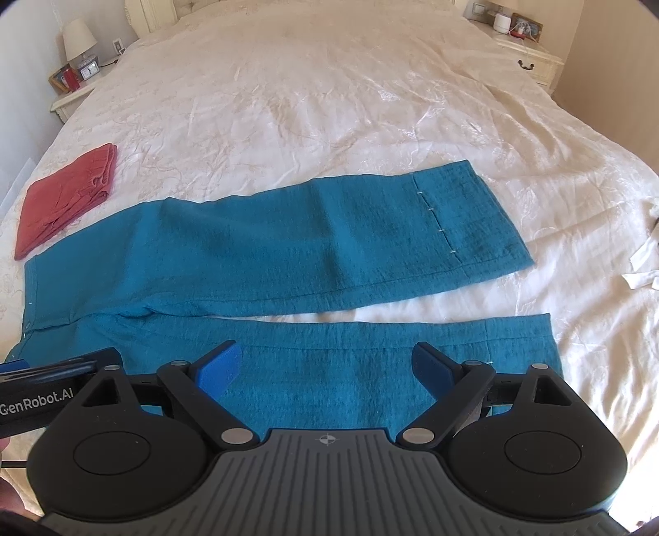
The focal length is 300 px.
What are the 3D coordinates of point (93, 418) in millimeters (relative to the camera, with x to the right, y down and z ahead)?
(-56, 34, 53)

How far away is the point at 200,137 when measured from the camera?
1.860 ft

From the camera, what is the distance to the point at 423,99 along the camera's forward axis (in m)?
0.61

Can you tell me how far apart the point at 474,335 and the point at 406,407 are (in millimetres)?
126

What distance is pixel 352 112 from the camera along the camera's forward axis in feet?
1.93

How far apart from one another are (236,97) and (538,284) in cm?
75.2

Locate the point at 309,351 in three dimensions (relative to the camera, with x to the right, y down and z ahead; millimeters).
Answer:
(-19, 86, 353)

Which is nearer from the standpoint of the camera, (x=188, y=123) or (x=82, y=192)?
(x=82, y=192)

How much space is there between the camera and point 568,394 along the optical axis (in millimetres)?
64

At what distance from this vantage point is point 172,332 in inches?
14.18

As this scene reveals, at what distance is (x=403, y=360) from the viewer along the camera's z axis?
341 mm

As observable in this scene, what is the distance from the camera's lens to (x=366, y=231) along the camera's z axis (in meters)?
0.44

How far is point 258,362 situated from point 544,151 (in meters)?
0.65

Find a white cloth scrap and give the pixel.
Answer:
(639, 256)

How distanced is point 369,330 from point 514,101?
27.31 inches

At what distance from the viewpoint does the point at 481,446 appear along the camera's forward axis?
5.1cm

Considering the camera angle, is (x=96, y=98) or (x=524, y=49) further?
(x=524, y=49)

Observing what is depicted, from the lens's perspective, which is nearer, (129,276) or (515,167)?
(129,276)
